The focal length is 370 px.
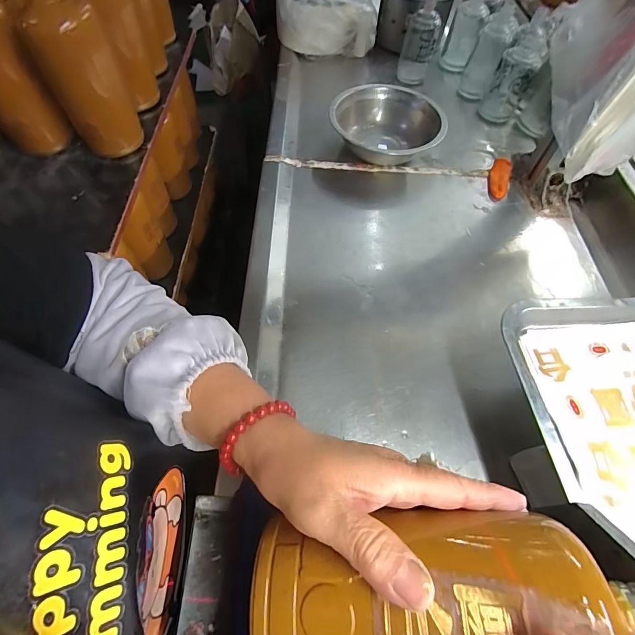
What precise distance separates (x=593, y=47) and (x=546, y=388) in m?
0.328

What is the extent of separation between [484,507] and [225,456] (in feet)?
0.489

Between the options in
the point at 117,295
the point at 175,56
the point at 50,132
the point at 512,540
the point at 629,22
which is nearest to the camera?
the point at 512,540

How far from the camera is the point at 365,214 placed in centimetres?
55.6

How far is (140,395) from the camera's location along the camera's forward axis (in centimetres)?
22.6

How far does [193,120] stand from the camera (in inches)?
28.67

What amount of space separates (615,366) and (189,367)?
0.351m

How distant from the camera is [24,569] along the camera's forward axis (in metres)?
0.165

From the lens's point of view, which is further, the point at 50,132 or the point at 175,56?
the point at 175,56

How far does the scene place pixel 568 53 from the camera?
37.8 centimetres

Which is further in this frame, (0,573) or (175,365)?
(175,365)

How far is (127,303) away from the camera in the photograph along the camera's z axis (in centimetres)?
27.6

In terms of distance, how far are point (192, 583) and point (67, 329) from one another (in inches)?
7.89

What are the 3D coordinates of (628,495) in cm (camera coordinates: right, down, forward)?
(21.6, 12.4, 27.6)

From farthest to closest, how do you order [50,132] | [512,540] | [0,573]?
1. [50,132]
2. [512,540]
3. [0,573]

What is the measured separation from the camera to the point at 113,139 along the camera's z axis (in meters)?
0.460

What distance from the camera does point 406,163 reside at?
1.771 ft

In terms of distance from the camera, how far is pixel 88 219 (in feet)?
1.382

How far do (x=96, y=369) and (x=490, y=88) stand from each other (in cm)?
71.7

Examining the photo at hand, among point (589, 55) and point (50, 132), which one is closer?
point (589, 55)

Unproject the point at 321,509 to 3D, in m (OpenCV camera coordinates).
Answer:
(0.001, 0.091, 0.178)

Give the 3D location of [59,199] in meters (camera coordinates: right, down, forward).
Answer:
(-0.331, -0.151, 0.441)

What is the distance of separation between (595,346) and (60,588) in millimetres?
418
